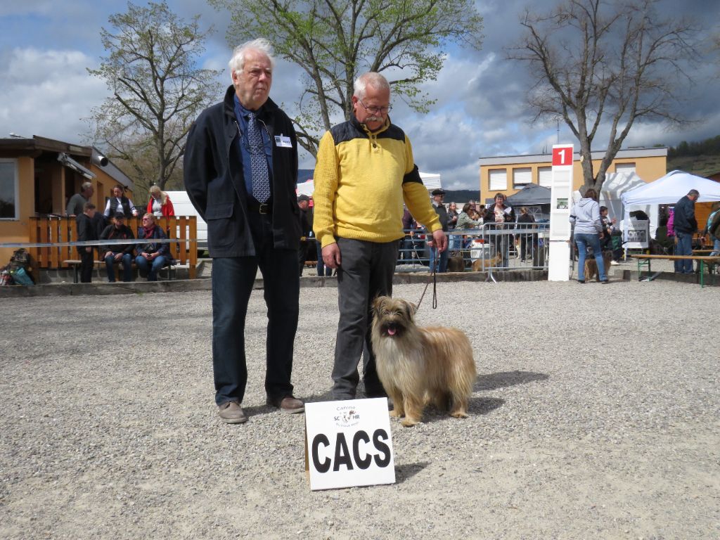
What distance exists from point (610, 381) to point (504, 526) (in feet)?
9.18

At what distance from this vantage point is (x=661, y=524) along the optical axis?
2.73 meters

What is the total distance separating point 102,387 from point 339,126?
9.21 feet

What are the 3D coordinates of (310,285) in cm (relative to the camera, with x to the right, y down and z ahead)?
(-101, 31, 1373)

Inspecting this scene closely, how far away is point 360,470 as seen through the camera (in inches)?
127

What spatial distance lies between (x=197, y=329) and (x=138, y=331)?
690 millimetres

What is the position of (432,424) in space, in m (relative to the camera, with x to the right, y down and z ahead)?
(0.45, 0.95, 4.15)

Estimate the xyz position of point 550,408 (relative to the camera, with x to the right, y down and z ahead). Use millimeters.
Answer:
(1257, 918, 4438)

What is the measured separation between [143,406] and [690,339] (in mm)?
5626

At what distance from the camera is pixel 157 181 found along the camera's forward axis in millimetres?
40188

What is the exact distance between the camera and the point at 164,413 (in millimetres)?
4500

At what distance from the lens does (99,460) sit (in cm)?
361

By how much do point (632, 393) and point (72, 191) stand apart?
64.4 feet

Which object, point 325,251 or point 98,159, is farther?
point 98,159

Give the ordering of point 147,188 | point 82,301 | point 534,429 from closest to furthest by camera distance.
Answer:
1. point 534,429
2. point 82,301
3. point 147,188

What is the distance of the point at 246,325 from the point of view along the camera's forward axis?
27.9 ft

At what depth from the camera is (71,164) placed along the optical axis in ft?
60.4

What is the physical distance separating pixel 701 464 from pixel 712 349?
11.9 feet

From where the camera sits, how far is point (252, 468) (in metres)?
3.44

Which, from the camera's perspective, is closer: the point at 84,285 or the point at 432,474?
the point at 432,474

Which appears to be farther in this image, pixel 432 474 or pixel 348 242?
pixel 348 242

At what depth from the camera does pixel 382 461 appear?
3.26 meters

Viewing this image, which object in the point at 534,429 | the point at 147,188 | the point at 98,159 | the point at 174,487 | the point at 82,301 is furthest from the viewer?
the point at 147,188
